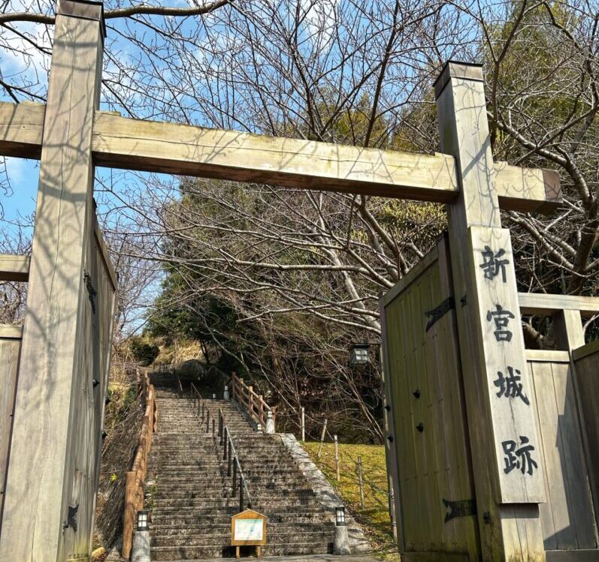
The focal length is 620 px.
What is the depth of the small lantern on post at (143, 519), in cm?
1076.6
